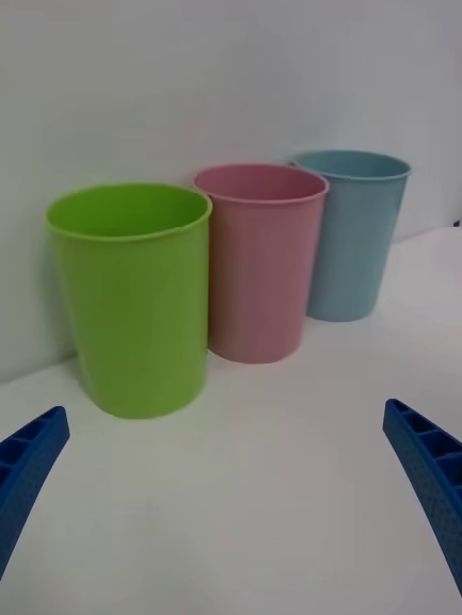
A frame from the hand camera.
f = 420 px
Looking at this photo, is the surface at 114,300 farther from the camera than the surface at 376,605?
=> yes
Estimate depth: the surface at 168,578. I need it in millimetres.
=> about 331 mm
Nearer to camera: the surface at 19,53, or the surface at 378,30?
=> the surface at 19,53
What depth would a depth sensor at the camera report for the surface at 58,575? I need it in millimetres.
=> about 333 mm
